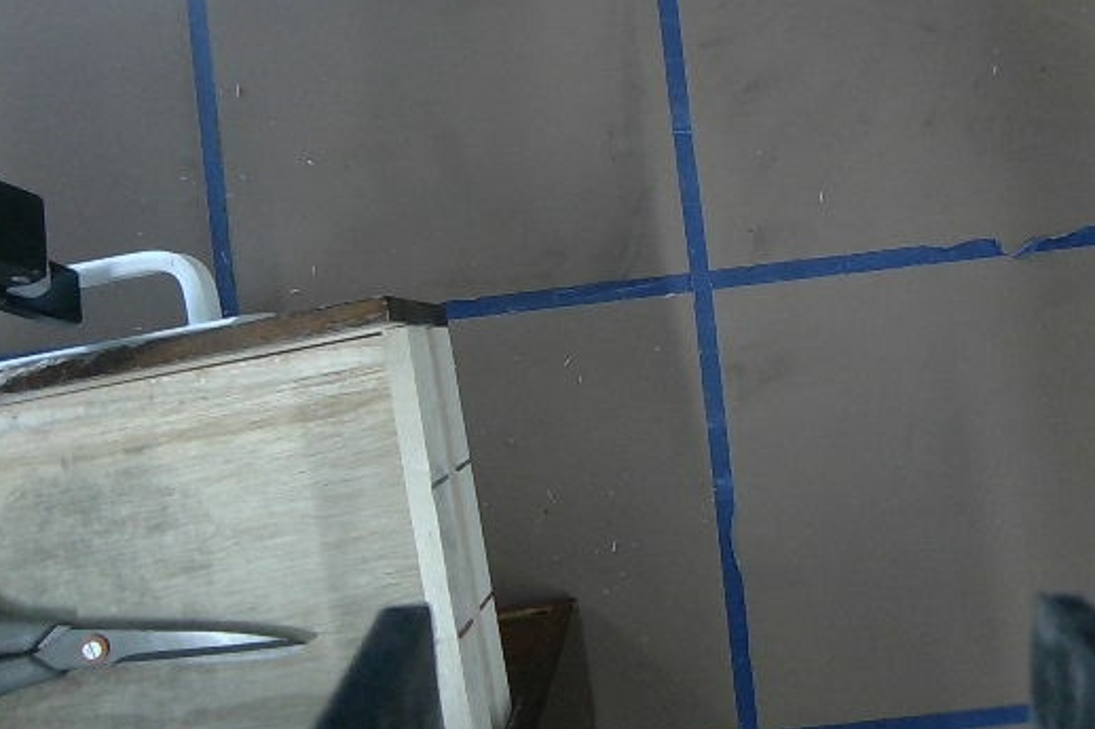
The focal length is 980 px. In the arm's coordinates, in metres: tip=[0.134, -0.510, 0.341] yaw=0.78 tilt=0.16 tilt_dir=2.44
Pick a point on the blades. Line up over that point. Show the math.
Blades: pixel (100, 641)
Going straight down, the gripper lands at: (695, 422)
Gap right in the image ≈ -0.228 m
Gap up in the image ≈ -0.066 m
Image right, in the arm's axes = (cos(yaw), sin(yaw)) = (cos(0.78), sin(0.78)) = (0.711, 0.703)
Image up, in the arm's axes = (-sin(yaw), cos(yaw)) = (-0.703, 0.711)
Move = gap right × image right + gap up × image up = -0.228 × (0.711, 0.703) + (-0.066) × (-0.703, 0.711) = (-0.116, -0.207) m
Target = tip + move = (0.134, -0.510) + (-0.116, -0.207) = (0.018, -0.717) m
Length of the move = √((-0.116)² + (-0.207)²) = 0.237 m
Lined up already (within 0.02 m)? 0.237 ≥ 0.02, so no
